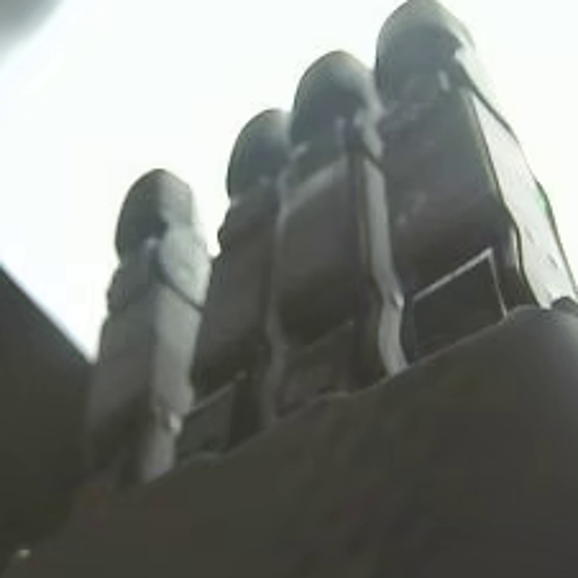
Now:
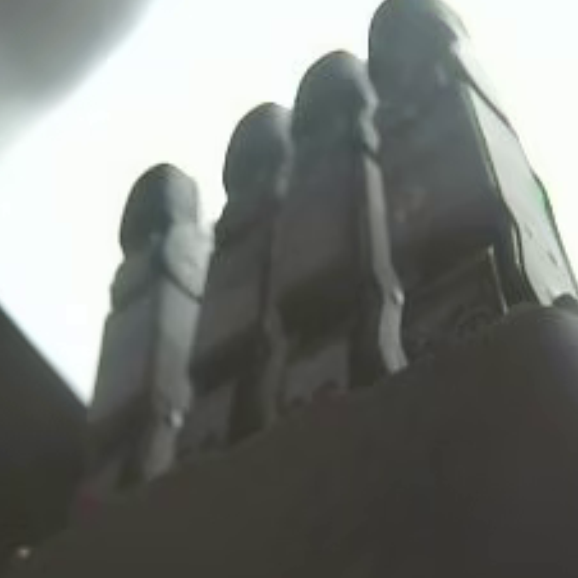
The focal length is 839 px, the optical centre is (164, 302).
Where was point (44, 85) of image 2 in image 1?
[15, 15]
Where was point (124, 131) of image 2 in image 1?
[98, 60]
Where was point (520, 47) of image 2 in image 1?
out of view
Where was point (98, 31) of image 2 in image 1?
out of view
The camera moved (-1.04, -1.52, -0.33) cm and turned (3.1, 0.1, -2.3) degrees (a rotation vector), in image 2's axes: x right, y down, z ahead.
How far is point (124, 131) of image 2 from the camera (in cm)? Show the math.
Same point in image 1: (98, 60)
Lens distortion: small
With the camera's turn undone = (98, 60) rotated by (-3.1, -0.1, 2.3) degrees = (106, 106)
Disparity in y = 106 − 131 = -25 px
Pixels from centre = 106 − 302 = -196 px
Depth = (focal length × move down − pixels from centre × move ahead) ÷ disparity = (839 × (-1.52) − (-196) × (-0.33)) ÷ (-25) = (-1275.28 − 64.68) ÷ (-25) = -1339.96 ÷ (-25) = 53.6 cm
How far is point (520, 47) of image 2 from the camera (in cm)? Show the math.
Same point in image 1: out of view, so can't triangulate
Depth by eye ≈ 40.0 cm
